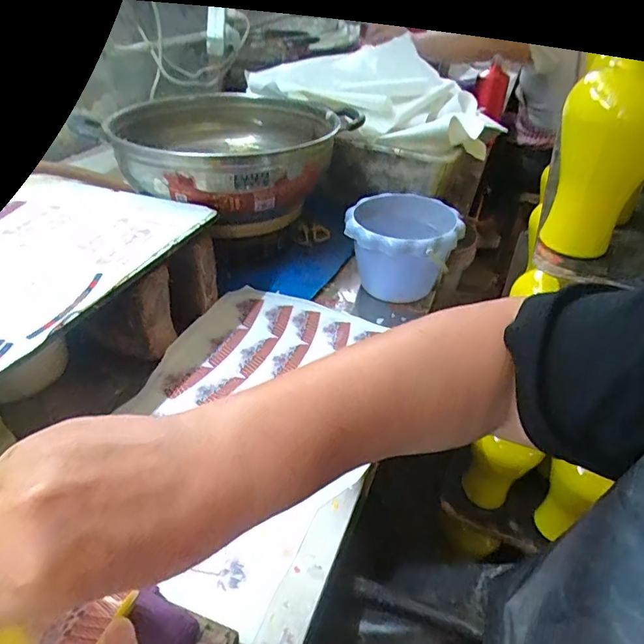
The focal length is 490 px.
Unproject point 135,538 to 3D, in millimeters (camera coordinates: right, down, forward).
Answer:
(-73, 84, 193)

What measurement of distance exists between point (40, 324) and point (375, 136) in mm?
630

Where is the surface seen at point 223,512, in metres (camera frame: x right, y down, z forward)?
(-0.043, 0.084, 0.216)

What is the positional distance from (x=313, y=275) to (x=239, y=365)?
0.25m

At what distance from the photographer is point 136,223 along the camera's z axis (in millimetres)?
592

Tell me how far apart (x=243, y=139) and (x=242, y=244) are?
0.19m

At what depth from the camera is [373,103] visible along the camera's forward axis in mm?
958

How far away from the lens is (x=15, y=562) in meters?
0.17

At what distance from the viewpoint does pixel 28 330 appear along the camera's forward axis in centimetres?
42.8

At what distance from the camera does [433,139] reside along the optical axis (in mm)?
920

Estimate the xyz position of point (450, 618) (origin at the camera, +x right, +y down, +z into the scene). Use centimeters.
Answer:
(9.3, 21.5, 35.7)

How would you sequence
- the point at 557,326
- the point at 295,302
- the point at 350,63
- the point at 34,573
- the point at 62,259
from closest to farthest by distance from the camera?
the point at 34,573 < the point at 557,326 < the point at 62,259 < the point at 295,302 < the point at 350,63

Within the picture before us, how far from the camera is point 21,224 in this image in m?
0.59

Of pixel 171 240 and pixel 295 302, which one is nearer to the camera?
pixel 171 240

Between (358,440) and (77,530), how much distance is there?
0.14 meters

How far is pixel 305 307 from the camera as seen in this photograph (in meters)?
0.69

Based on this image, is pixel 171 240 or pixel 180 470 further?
pixel 171 240

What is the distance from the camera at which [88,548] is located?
0.18m

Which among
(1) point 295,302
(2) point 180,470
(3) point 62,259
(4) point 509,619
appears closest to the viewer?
(2) point 180,470

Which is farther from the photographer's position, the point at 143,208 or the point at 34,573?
the point at 143,208

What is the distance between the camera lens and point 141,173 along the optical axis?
657 millimetres

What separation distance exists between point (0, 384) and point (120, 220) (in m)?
0.23

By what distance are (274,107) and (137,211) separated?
0.41 metres
